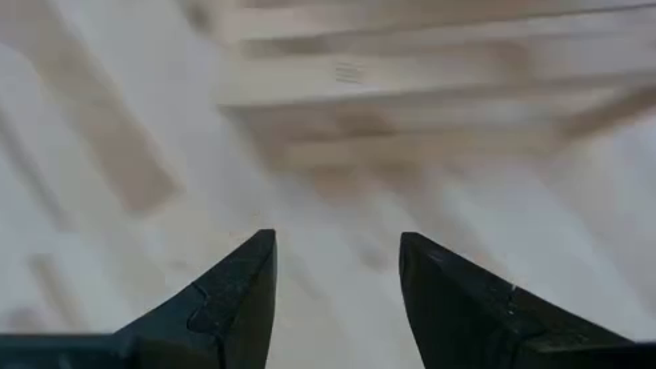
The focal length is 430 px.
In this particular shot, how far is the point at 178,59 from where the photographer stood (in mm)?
363

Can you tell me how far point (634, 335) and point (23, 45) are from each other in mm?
553

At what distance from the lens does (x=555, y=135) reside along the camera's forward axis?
0.354 m

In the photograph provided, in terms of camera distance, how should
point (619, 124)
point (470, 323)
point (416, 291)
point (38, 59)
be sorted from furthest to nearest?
point (38, 59), point (619, 124), point (416, 291), point (470, 323)

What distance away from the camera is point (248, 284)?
0.074 m

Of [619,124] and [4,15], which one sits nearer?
[619,124]

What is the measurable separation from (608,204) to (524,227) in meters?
0.068

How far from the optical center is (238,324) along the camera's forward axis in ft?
0.216

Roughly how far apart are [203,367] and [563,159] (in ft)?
1.195

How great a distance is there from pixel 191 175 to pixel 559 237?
11.59 inches

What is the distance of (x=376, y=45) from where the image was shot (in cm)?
18.7

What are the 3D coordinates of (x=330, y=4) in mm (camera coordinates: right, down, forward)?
(1, -79, 189)

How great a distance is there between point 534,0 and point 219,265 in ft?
0.589

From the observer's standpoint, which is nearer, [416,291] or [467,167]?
[416,291]

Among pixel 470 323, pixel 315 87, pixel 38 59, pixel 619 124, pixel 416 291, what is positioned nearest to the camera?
pixel 470 323

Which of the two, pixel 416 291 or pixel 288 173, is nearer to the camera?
pixel 416 291

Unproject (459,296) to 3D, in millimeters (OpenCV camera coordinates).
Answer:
(22, 19, 74)

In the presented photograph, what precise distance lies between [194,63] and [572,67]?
0.286 meters

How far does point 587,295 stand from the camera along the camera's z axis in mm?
339

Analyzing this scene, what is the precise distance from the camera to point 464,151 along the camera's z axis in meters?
0.352

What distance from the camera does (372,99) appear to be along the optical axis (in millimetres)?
190

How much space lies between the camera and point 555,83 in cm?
19.2

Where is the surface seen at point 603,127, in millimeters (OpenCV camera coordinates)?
(204, -43, 331)
